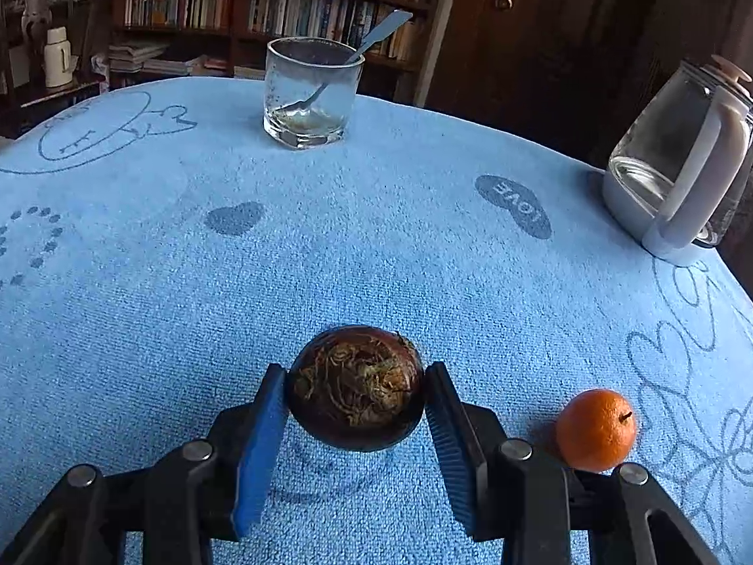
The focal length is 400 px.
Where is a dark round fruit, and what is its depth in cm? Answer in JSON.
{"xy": [358, 395], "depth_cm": 10.8}
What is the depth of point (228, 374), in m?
0.155
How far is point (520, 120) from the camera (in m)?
1.620
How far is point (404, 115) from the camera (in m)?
0.387
